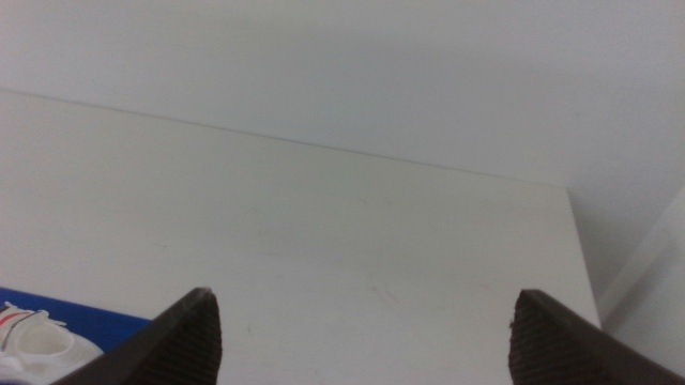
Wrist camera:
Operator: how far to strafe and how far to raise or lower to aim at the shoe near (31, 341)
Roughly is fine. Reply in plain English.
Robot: The offset is 10 inches to the left and 7 inches down.
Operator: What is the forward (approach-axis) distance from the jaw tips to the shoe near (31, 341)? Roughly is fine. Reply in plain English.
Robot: 9 inches along the approach axis.
